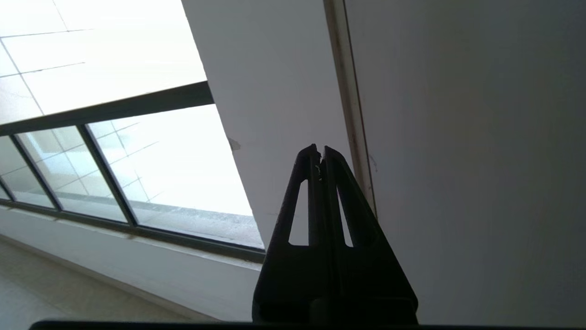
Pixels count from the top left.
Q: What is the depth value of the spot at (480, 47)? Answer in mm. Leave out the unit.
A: 579
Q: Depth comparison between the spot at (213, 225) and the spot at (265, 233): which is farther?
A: spot at (213, 225)
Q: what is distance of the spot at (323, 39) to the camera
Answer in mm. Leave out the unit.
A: 699
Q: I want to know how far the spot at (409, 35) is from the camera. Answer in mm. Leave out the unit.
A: 632
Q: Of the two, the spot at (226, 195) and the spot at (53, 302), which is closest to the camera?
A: spot at (226, 195)
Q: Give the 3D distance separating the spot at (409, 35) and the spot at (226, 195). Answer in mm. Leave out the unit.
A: 923
